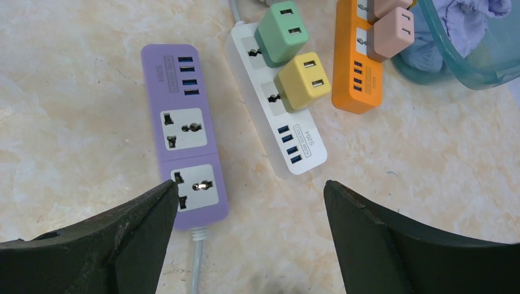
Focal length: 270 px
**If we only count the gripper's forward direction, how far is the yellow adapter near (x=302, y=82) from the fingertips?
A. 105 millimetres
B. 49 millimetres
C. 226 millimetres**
A

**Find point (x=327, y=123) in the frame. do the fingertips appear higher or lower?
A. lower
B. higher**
A

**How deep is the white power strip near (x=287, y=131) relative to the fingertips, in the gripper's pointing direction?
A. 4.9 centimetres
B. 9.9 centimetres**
B

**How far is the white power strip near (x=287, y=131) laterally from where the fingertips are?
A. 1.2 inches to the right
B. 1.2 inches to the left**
A

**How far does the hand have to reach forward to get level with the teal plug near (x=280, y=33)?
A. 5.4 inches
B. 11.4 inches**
A

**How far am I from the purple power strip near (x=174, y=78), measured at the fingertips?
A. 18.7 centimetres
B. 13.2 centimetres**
B

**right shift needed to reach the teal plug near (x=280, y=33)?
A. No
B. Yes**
B

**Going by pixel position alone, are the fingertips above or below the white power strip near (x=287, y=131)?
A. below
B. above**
A

